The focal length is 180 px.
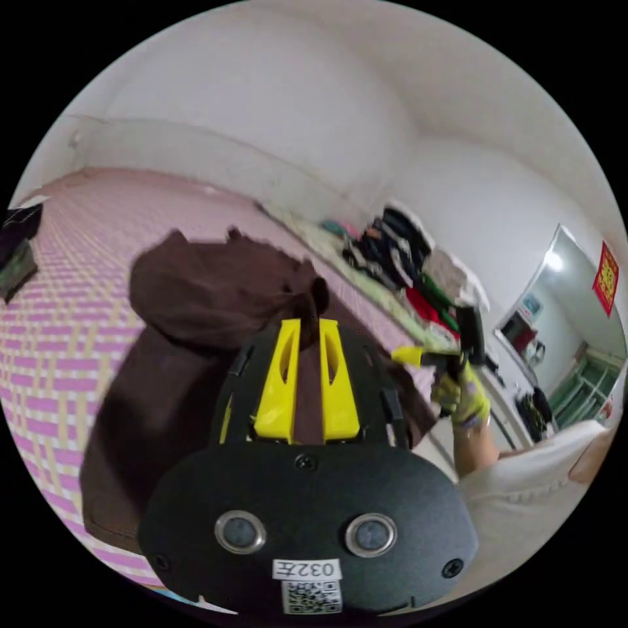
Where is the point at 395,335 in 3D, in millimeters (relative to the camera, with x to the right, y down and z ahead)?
(283, 53, 632)

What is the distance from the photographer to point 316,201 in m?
1.791

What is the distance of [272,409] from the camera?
68 mm

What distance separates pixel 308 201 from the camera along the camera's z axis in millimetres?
1759

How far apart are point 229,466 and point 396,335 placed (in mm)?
672

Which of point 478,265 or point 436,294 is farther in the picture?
point 478,265

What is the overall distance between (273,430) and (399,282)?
1.191 m

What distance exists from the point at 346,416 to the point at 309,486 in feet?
0.104

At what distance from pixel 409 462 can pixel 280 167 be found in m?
2.077

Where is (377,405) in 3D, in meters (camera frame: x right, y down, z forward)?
(0.025, 0.035, 0.070)

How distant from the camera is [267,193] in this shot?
152.9 cm

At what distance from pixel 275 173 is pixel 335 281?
1480mm

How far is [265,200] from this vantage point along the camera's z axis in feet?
5.141

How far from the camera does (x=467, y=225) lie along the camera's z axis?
4.662ft

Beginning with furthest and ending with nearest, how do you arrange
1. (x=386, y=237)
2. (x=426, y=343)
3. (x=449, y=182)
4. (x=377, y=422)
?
(x=449, y=182) → (x=386, y=237) → (x=426, y=343) → (x=377, y=422)

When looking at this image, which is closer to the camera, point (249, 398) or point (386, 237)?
point (249, 398)

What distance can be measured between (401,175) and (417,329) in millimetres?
2249

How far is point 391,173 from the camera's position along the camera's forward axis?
184.6cm

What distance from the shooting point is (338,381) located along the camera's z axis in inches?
3.14

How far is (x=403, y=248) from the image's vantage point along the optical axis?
0.937 m

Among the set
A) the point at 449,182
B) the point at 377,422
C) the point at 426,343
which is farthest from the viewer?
the point at 449,182

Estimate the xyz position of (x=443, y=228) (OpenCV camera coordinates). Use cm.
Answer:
(140.4, -102.4, 162.2)

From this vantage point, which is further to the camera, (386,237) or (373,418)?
(386,237)
